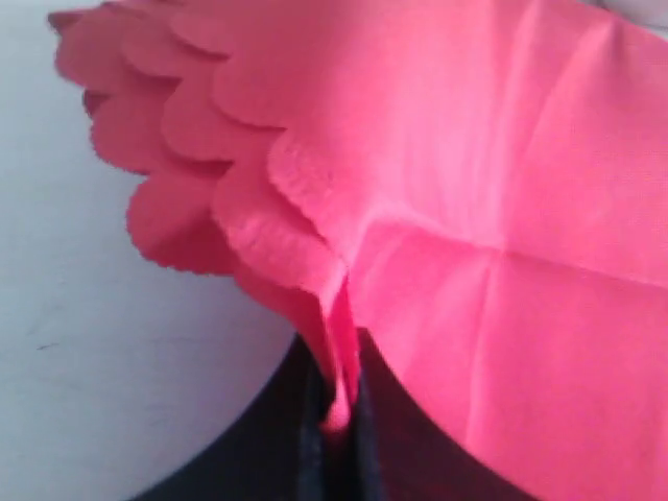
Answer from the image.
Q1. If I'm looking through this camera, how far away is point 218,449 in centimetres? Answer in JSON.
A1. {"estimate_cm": 6.9}

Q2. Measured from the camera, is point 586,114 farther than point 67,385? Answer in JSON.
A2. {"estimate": true}

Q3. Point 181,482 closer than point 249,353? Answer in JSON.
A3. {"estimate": true}

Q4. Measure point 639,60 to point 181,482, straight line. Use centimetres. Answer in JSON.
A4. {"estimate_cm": 34.5}

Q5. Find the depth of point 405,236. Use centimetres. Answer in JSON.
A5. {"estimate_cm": 26.2}

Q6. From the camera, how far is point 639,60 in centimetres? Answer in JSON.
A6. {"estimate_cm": 31.0}

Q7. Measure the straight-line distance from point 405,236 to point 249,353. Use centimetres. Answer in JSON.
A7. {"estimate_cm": 9.6}

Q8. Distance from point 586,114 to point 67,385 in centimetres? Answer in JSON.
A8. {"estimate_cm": 30.0}

